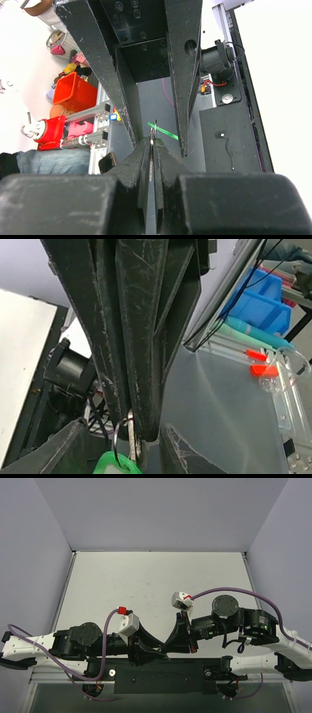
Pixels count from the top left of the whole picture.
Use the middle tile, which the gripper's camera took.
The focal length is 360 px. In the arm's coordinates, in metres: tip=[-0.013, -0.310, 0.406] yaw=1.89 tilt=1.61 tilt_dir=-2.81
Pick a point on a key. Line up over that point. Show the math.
Key: pixel (133, 437)
Going straight down, the gripper lands at: (121, 429)
Gap right in the image ≈ 0.000 m
Gap up in the image ≈ -0.013 m
Image right, in the arm's axes = (cos(yaw), sin(yaw)) = (cos(1.89), sin(1.89)) = (-0.314, 0.949)
Image up, in the arm's axes = (-sin(yaw), cos(yaw)) = (-0.949, -0.314)
Move = gap right × image right + gap up × image up = 0.000 × (-0.314, 0.949) + (-0.013) × (-0.949, -0.314) = (0.012, 0.004) m
Goal = tip + move = (-0.013, -0.310) + (0.012, 0.004) = (-0.001, -0.306) m
Length of the move = √(0.012² + 0.004²) = 0.013 m
Lined up already (within 0.02 m)? 0.013 < 0.02, so yes
